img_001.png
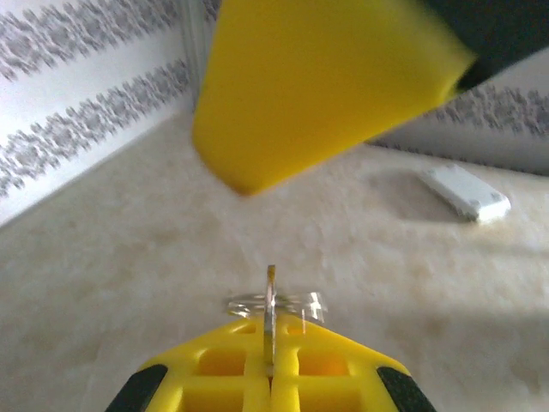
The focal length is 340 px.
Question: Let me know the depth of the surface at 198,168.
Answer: 22.3 inches

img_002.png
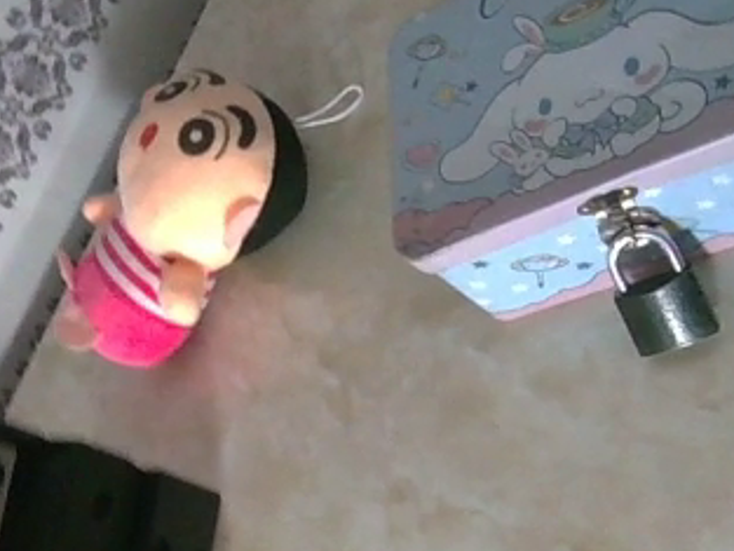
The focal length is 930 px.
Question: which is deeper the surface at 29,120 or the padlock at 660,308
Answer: the surface at 29,120

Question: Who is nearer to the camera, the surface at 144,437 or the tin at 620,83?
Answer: the tin at 620,83

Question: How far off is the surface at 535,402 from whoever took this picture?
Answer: 15.9 inches

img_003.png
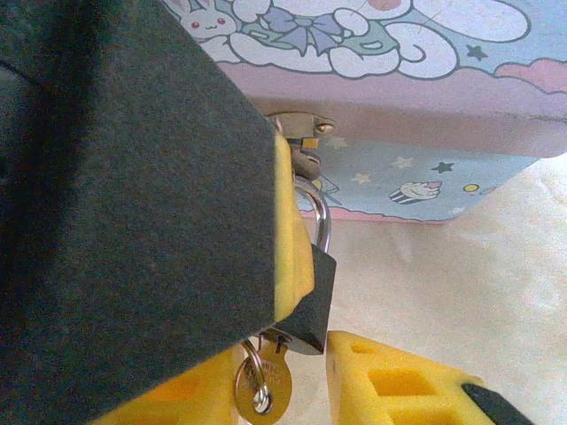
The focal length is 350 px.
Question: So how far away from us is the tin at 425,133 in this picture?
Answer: 3.5 inches

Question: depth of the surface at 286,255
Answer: 2.4 inches

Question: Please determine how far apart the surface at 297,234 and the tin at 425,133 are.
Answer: 1.8 inches

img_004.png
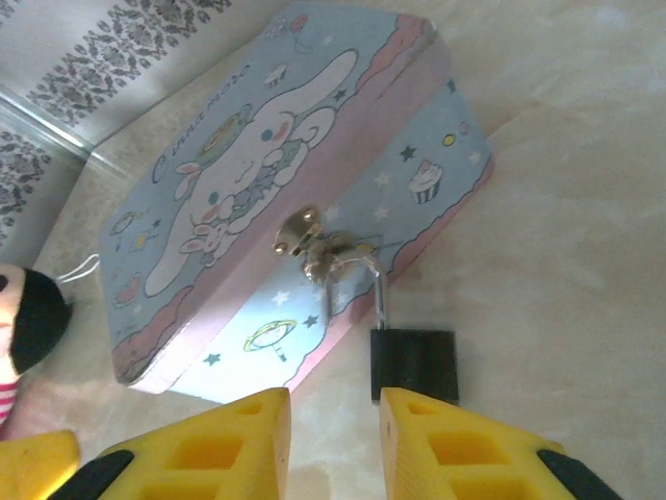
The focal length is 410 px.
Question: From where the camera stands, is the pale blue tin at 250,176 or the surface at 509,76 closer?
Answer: the pale blue tin at 250,176

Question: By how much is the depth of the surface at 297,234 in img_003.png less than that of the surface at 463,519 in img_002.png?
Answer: 13.0 inches

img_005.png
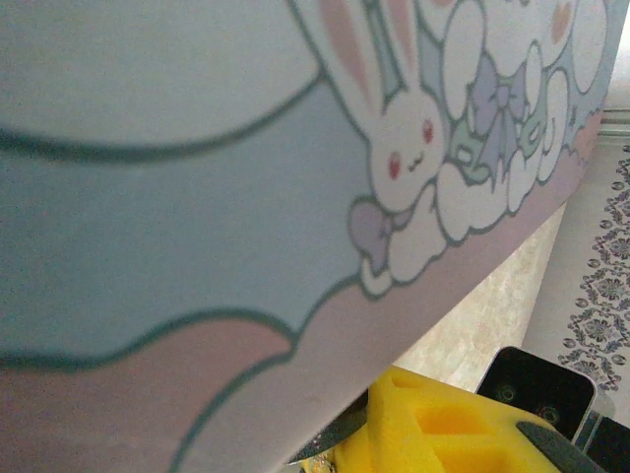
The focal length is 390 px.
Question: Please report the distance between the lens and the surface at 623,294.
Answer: 20.5 inches

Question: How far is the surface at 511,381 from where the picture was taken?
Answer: 6.8 inches

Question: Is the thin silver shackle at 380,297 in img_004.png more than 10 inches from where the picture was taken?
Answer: no

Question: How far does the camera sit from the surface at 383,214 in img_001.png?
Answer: 18.3 inches

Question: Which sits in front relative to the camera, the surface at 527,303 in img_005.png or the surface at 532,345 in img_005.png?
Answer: the surface at 527,303 in img_005.png

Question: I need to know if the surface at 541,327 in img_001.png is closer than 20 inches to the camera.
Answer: yes

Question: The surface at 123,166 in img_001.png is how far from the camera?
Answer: 22.7 inches

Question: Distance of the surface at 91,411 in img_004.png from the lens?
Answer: 11.6 inches

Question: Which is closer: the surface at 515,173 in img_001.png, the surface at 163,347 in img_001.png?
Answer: the surface at 163,347 in img_001.png

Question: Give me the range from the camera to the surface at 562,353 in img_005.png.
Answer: 21.2 inches

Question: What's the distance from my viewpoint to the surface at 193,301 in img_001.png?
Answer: 14.3 inches

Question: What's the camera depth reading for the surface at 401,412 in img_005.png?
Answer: 2.6 inches

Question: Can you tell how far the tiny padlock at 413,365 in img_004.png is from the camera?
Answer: 5.8 inches

